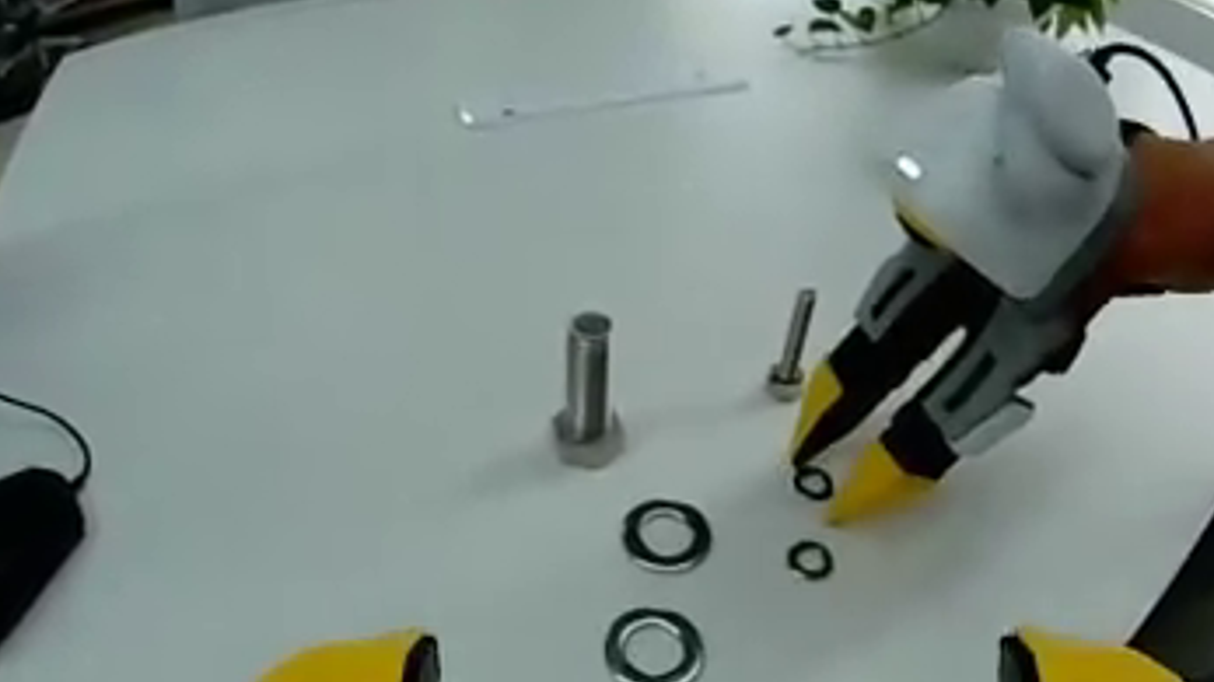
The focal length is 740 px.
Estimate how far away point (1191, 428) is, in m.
0.39
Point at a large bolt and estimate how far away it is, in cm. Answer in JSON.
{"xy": [586, 428], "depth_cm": 31.4}
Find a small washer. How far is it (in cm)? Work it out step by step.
Position in the image: (655, 512)
Endpoints: (624, 536), (711, 536)
Span in pixels = 711 − 624 = 87 px
Physical span ≈ 3.6 cm
Depth = focal length × physical span / span in pixels = 740 × 3.6 / 87 = 30.6 cm
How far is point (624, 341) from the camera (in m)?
0.39
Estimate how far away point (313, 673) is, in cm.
8.6
